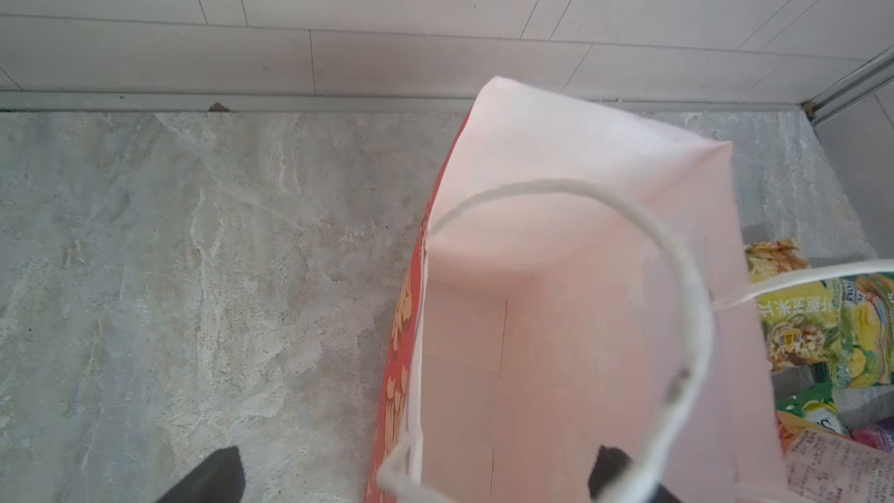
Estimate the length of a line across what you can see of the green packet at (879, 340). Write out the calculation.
Actual span ≈ 13.6 cm
Edge pixels: (878, 273), (880, 384)
Span in the image = √((880 - 878)² + (384 - 273)²) = 111 px
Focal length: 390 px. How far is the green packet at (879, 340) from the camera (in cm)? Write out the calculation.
Depth = focal length · actual span / span in the image = 390 · 13.6 / 111 = 47.8 cm
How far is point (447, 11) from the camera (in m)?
0.404
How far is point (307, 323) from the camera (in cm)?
37.0
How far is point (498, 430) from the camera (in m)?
0.359
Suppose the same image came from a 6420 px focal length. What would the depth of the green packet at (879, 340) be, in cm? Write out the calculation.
Depth = focal length · actual span / span in the image = 6420 · 13.6 / 111 = 786.6 cm
